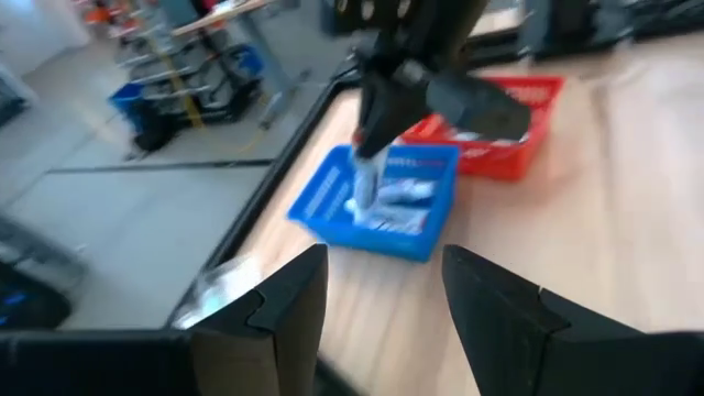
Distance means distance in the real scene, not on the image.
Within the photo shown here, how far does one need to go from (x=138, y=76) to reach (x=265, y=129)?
4.317ft

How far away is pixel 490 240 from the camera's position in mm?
324

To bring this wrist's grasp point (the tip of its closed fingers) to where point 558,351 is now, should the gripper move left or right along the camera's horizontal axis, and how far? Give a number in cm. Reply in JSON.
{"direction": "right", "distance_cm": 2.1}

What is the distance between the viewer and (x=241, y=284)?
299mm

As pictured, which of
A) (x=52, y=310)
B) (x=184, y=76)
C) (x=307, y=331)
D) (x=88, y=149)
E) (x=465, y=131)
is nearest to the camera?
(x=307, y=331)

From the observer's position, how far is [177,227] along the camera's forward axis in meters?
2.228

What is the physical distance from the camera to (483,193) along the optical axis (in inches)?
14.36

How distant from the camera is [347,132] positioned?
1.785 feet

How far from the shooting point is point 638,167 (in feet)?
1.040

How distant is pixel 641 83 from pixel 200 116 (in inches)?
127.20

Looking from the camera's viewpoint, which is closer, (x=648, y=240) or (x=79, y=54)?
(x=648, y=240)

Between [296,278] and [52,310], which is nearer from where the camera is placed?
[296,278]

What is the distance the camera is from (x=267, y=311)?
0.216 ft

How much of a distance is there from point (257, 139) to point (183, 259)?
105.6 centimetres

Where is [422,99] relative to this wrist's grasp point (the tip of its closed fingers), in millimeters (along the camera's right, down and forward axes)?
(36, -88, 130)

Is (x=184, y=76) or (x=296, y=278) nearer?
(x=296, y=278)

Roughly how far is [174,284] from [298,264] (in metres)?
2.044

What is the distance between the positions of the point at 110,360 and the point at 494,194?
36.3 centimetres

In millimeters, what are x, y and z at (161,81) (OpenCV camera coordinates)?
(-1656, -1020, 3015)

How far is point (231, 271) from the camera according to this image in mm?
302

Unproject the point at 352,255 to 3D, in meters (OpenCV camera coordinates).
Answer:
(-0.003, 0.057, 0.373)

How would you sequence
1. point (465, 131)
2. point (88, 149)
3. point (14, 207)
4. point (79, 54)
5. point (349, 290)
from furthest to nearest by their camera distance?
point (79, 54)
point (88, 149)
point (14, 207)
point (349, 290)
point (465, 131)

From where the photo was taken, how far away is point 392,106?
0.782 feet

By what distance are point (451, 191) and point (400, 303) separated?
119 mm

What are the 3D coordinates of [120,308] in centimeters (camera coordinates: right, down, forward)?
(-125.9, 57.5, 189.2)

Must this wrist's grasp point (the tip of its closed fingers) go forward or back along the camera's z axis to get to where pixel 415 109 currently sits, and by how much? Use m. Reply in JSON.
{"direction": "forward", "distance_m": 0.137}

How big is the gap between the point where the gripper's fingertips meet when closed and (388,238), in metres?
0.208
